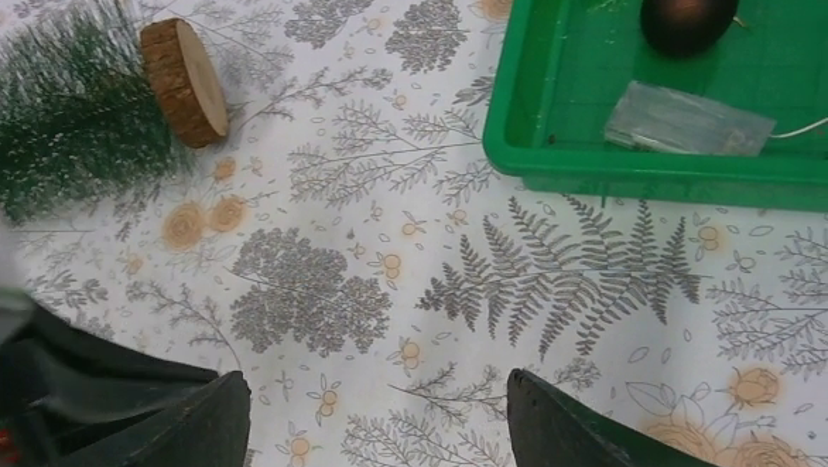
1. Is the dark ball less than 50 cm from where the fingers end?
yes
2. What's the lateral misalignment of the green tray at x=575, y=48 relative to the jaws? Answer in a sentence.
The arm's lateral step to align the jaws with the green tray is 12.6 cm right.
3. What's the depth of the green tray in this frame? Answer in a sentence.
The camera is separated from the green tray by 34.7 cm.
